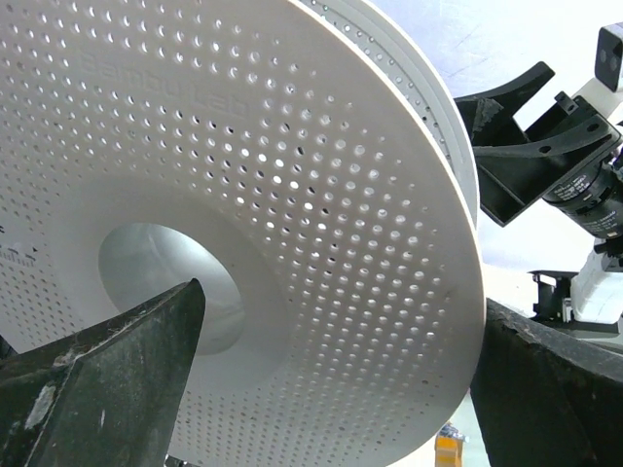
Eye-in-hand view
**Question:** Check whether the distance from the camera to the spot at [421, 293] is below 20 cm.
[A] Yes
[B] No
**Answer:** [A]

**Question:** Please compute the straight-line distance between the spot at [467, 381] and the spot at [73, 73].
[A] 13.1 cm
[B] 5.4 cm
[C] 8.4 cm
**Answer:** [A]

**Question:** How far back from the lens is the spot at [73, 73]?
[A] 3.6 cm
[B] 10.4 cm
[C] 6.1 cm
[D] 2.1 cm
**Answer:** [B]

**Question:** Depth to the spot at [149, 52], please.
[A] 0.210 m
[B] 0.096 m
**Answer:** [B]

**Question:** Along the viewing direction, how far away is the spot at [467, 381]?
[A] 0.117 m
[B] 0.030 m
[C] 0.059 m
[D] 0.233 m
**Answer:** [A]

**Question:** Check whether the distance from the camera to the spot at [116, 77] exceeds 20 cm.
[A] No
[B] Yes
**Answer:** [A]

